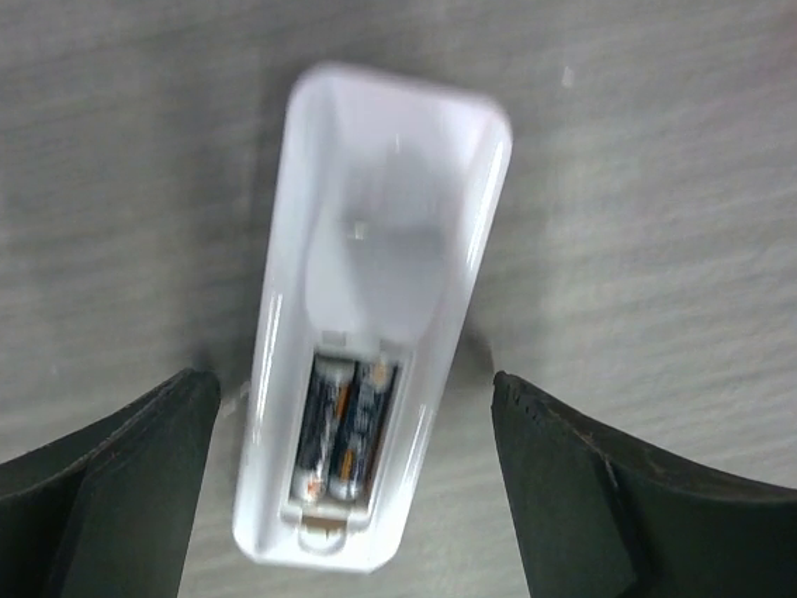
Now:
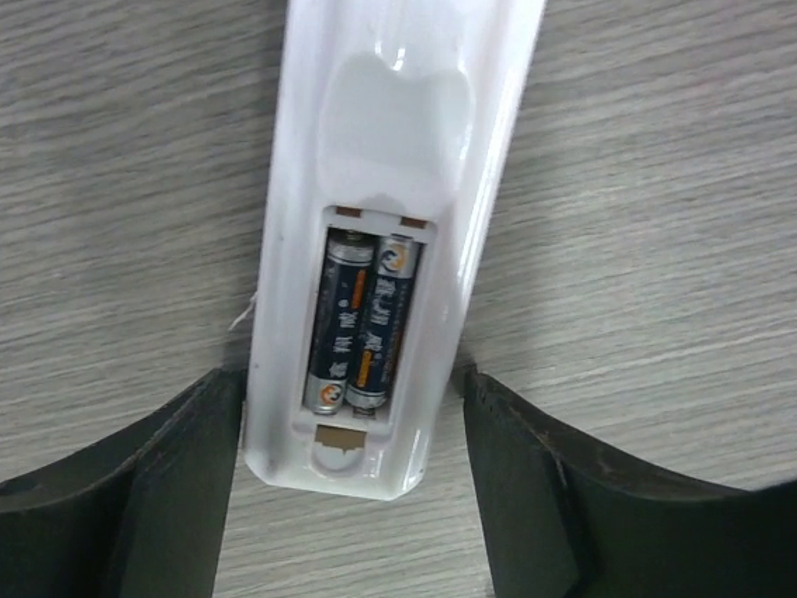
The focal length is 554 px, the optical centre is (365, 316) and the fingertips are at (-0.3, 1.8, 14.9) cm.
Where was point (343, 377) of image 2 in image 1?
[326, 474]
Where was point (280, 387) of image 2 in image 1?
[269, 480]
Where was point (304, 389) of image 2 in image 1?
[291, 483]
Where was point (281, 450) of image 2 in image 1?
[269, 535]
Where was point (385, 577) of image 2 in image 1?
out of view
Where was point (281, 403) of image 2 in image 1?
[270, 494]
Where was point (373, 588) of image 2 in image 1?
out of view
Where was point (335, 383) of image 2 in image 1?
[319, 481]
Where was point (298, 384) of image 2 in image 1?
[286, 479]
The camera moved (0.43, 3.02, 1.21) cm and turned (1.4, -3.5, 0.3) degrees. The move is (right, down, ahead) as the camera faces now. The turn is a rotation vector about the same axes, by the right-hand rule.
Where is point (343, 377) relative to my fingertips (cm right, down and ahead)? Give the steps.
In image 1: (326, 474)
Lens distortion: small
Without the rotation = (326, 474) rotated by (-1.4, 3.5, -0.3) degrees = (361, 488)
Disparity in y = 488 - 377 = 111 px
Pixels from centre = 488 - 316 = 172 px
Depth = (focal length * move down - pixels from centre * move ahead) / disparity = (554 * 3.02 - 172 * 1.21) / 111 = (1673.08 - 208.12) / 111 = 1464.96 / 111 = 13.2 cm
Right of the camera = (x - centre x) * depth / focal length = (343 - 365) * 13.2 / 554 = -0.5 cm
Down from the camera = (y - centre y) * depth / focal length = (377 - 316) * 13.2 / 554 = 1.5 cm
From the fingertips = (right, down, depth) - fingertips = (-0.5, 1.5, 13.2) - (-0.3, 1.8, 14.9) = (-0.2, -0.3, -1.7) cm
Between the fingers? maybe
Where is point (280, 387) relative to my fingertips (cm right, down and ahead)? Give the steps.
In image 1: (269, 480)
Lens distortion: small
Without the rotation = (269, 480) rotated by (-1.4, 3.5, -0.3) degrees = (304, 494)
Disparity in y = 494 - 387 = 107 px
Pixels from centre = 494 - 316 = 178 px
Depth = (focal length * move down - pixels from centre * move ahead) / disparity = (554 * 3.02 - 178 * 1.21) / 107 = (1673.08 - 215.38) / 107 = 1457.7 / 107 = 13.6 cm
Right of the camera = (x - centre x) * depth / focal length = (280 - 365) * 13.6 / 554 = -2.1 cm
Down from the camera = (y - centre y) * depth / focal length = (387 - 316) * 13.6 / 554 = 1.7 cm
From the fingertips = (right, down, depth) - fingertips = (-2.1, 1.7, 13.6) - (-0.3, 1.8, 14.9) = (-1.8, -0.1, -1.3) cm
Between the fingers? maybe
